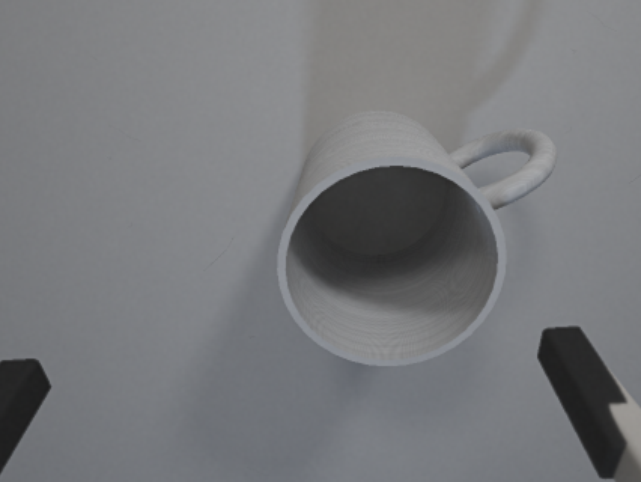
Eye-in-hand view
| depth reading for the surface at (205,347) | 0.333 meters |
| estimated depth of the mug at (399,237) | 0.296 meters |
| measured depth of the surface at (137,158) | 0.291 meters |
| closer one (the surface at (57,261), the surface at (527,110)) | the surface at (527,110) |
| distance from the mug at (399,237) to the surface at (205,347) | 0.143 meters |
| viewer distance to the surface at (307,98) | 0.276 meters |
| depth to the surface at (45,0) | 0.266 meters |
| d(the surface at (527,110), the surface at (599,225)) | 0.081 meters |
